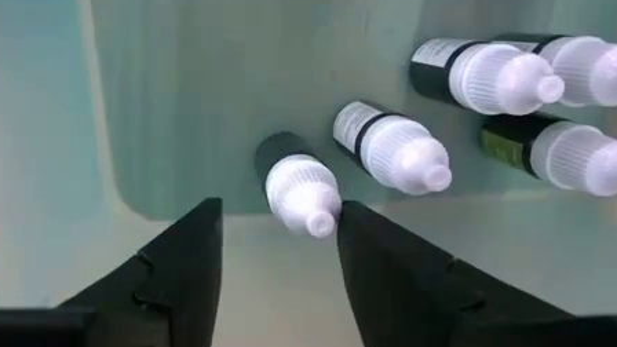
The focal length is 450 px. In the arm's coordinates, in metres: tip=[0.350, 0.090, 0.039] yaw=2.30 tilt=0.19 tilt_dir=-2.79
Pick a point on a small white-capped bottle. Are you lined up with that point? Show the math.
Small white-capped bottle: at (302, 182)
Spot straight below the gripper: (290, 223)
Gap right in the picture ≈ 0.003 m
Gap up in the picture ≈ 0.011 m
Picture right, in the arm's axes = (cos(yaw), sin(yaw)) = (cos(2.30), sin(2.30)) = (-0.666, 0.746)
Picture up, in the arm's axes = (-sin(yaw), cos(yaw)) = (-0.746, -0.666)
Move = gap right × picture right + gap up × picture up = 0.003 × (-0.666, 0.746) + 0.011 × (-0.746, -0.666) = (-0.010, -0.005) m
Goal = tip + move = (0.350, 0.090) + (-0.010, -0.005) = (0.340, 0.085) m
Length of the move = √((-0.010)² + (-0.005)²) = 0.011 m
Lined up (within 0.02 m)? 0.011 < 0.02, so yes
